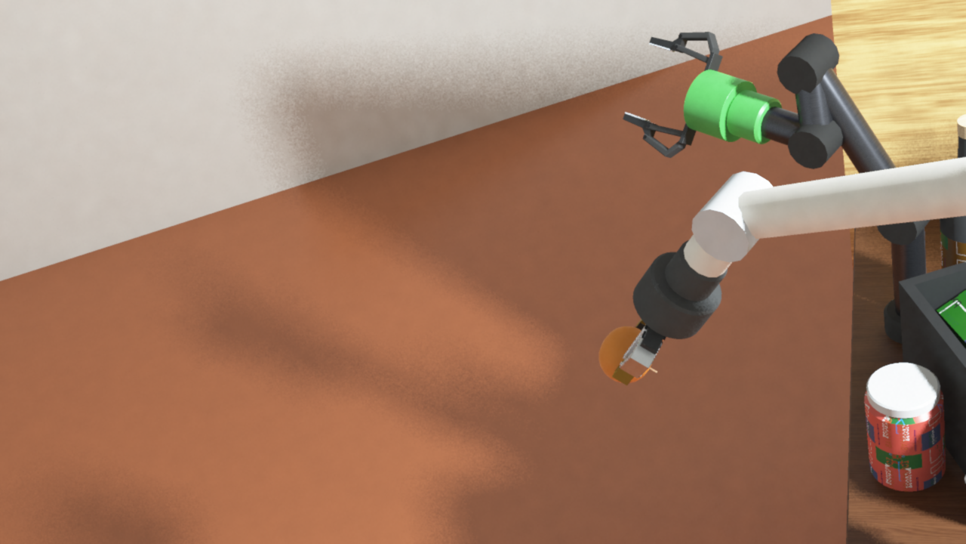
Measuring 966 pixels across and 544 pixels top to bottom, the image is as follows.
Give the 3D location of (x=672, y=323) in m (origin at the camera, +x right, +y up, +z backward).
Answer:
(0.201, -0.055, -1.367)

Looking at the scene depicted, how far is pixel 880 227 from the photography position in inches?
62.13

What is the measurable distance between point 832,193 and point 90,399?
2.540 meters

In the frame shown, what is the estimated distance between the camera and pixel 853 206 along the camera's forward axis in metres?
1.144

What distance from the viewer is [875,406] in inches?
55.96

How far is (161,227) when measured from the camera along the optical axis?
12.814 ft

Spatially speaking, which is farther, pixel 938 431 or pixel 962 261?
pixel 962 261

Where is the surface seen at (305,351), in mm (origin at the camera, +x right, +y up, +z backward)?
(-448, -201, -3244)

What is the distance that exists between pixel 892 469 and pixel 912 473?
0.021 meters

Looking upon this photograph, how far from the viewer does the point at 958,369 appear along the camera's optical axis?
1.394 metres

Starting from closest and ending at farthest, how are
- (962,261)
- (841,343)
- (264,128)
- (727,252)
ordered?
(727,252), (962,261), (841,343), (264,128)

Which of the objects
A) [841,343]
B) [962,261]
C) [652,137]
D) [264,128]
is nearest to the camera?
[962,261]

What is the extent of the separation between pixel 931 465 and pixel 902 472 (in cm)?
3.3

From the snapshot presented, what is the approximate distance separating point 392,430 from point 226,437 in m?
0.417

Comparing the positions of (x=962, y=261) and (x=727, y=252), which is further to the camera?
(x=962, y=261)

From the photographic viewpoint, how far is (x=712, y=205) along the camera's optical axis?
126.6cm

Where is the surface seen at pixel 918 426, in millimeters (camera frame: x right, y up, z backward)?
(475, -168, -1405)

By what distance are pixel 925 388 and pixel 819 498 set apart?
112.5 cm

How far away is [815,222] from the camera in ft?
3.898

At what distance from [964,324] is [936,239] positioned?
376 millimetres

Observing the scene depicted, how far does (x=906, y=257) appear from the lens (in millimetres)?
1592

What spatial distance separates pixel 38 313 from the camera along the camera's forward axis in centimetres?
368.6
